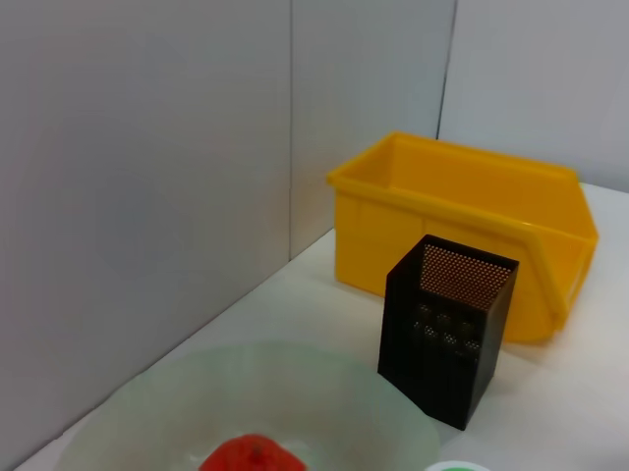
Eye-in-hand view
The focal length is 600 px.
Query: Locate the pen holder and estimate the distance from the camera (metres). Answer "None" if you can't see it.
Result: (448, 328), 0.40 meters
Query: Point to the yellow bin. Answer "None" if you can't see it.
Result: (462, 210)
